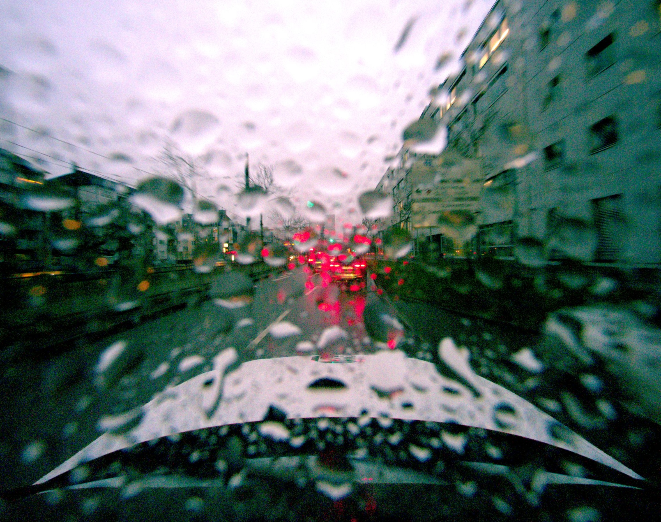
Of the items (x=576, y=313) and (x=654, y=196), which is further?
(x=654, y=196)

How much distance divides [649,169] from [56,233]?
189 feet

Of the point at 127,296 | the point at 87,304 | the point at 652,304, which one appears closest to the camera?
the point at 652,304

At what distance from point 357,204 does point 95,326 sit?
826cm

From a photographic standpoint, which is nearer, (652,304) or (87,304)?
(652,304)

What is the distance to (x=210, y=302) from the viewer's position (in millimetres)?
9026

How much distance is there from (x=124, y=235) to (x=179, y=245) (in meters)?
36.0

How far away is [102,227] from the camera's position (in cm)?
4786

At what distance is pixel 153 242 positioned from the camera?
6179 centimetres

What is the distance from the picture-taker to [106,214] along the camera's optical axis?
42.2 meters

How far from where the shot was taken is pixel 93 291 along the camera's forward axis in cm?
605

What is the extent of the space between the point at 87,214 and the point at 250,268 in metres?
47.6

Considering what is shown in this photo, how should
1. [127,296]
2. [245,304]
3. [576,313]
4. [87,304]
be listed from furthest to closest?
[245,304], [127,296], [87,304], [576,313]

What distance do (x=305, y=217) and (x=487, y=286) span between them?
101ft

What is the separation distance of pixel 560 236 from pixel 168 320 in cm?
1876

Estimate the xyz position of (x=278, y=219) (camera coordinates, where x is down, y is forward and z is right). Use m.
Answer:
(-5.72, 37.57, -7.15)

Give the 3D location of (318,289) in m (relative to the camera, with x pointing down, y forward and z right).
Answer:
(1.27, 12.34, -0.51)

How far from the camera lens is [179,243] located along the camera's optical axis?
239 feet

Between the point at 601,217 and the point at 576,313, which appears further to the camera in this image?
the point at 601,217

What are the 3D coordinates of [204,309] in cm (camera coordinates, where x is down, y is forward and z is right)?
(137, 779, -359)

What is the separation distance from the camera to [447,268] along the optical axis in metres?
16.6

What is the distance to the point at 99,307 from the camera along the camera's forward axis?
20.4 ft

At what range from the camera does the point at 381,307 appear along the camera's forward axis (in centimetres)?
1204
